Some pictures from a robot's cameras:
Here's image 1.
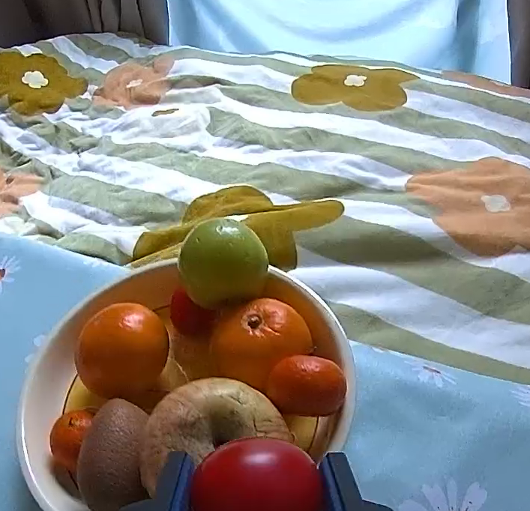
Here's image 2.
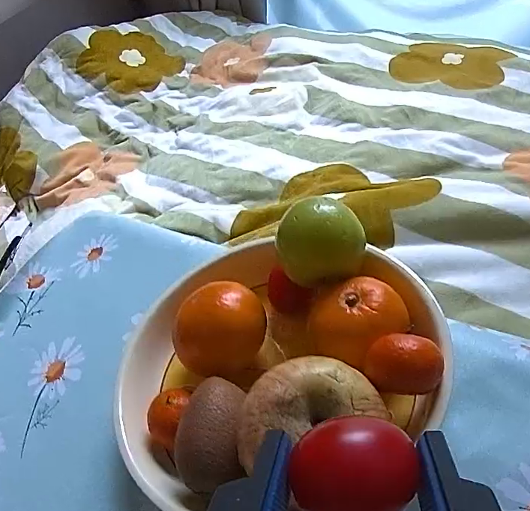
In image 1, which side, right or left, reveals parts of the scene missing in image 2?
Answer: right
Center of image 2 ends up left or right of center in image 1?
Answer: left
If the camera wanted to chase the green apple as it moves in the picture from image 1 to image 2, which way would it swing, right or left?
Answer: right
